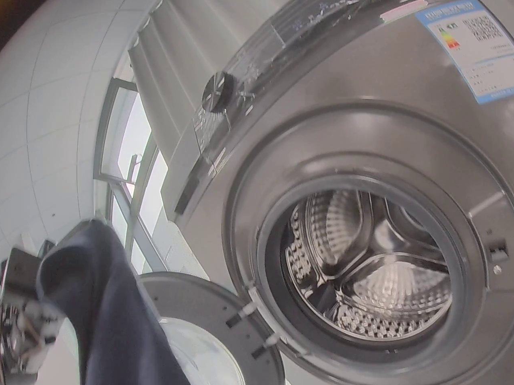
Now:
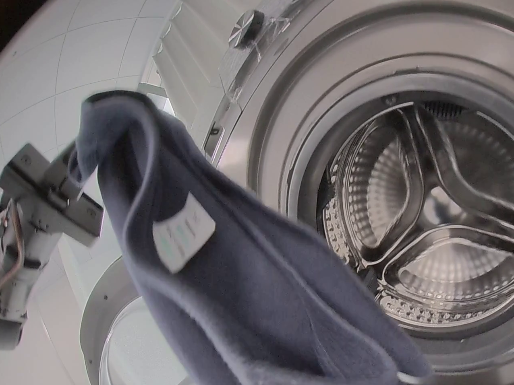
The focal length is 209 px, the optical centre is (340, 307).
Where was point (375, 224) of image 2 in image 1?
[336, 242]
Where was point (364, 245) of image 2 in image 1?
[325, 262]
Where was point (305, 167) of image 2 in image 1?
[269, 229]
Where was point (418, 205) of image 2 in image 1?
[369, 234]
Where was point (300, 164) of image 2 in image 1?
[266, 227]
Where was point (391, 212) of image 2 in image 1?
[350, 232]
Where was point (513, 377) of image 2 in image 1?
[428, 381]
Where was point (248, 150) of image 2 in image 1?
[223, 207]
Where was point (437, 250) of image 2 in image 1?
[385, 270]
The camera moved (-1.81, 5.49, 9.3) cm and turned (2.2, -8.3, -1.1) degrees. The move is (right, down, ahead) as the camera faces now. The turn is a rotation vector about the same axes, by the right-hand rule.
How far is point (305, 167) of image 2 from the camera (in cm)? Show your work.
Same point in image 1: (269, 229)
Lens distortion: too large to triangulate
Depth ≈ 20.3 cm
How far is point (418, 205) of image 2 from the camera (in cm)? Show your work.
Same point in image 1: (369, 234)
Lens distortion: too large to triangulate
Depth ≈ 41.1 cm
